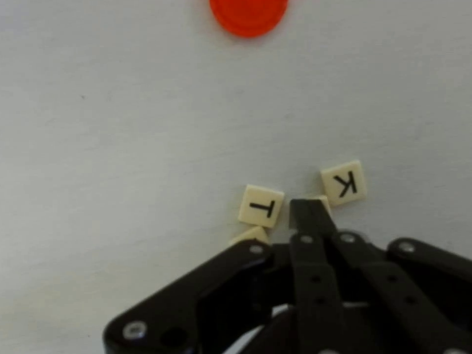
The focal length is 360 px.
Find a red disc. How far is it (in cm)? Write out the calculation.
Location: (249, 16)
Edge pixels: (215, 19), (281, 19)
Size in pixels = 281 - 215 = 66 px
Actual size ~ 2.8 cm
Depth = focal length * actual size / size in pixels = 360 * 2.8 / 66 = 15.3 cm
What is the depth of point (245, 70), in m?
0.157
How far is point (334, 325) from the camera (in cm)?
7.8
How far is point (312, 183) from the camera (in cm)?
17.5
